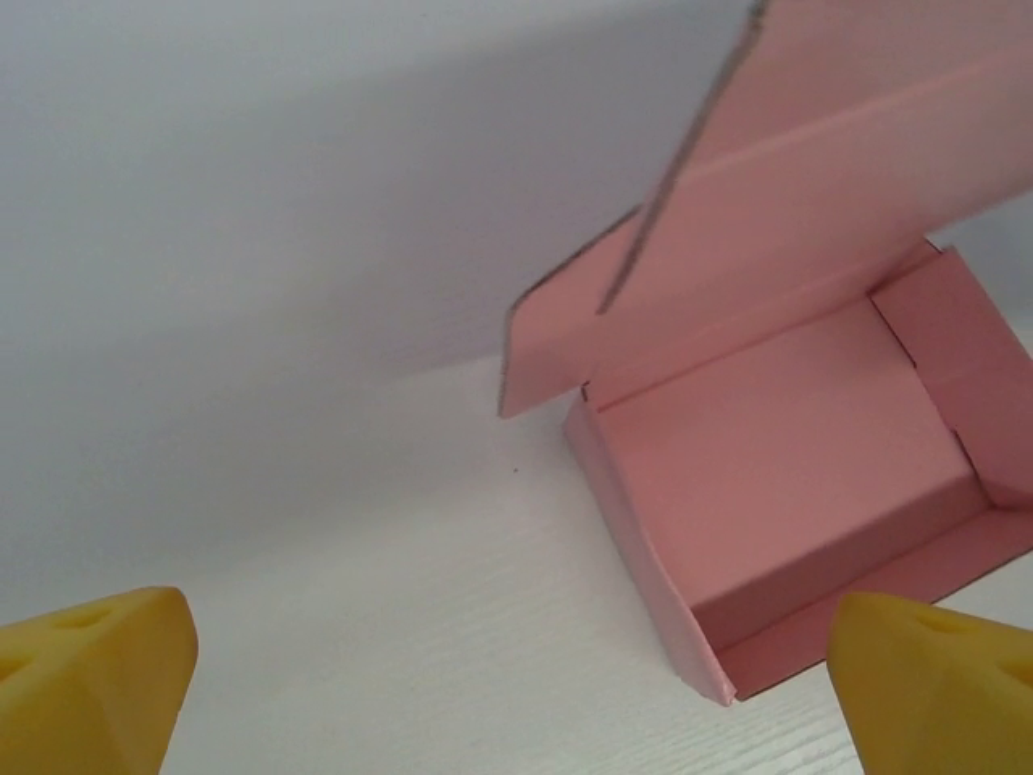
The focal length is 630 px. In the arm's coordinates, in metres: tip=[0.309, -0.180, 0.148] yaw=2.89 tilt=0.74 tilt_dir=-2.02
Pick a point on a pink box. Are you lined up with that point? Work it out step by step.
Pink box: pixel (801, 420)
Going straight down, the gripper lands at: (454, 586)
Offset right in the picture ≈ 0.140 m
Offset up in the picture ≈ 0.065 m
Picture right, in the arm's axes = (cos(yaw), sin(yaw)) = (cos(2.89), sin(2.89)) = (-0.969, 0.249)
Picture up, in the arm's axes = (-sin(yaw), cos(yaw)) = (-0.249, -0.969)
Move = offset right * picture right + offset up * picture up = 0.140 * (-0.969, 0.249) + 0.065 * (-0.249, -0.969) = (-0.152, -0.028) m
Goal = tip + move = (0.309, -0.180) + (-0.152, -0.028) = (0.157, -0.208) m
Distance to move = sqrt((-0.152)^2 + (-0.028)^2) = 0.155 m
Lined up (within 0.02 m)? 0.155 >= 0.02, so no
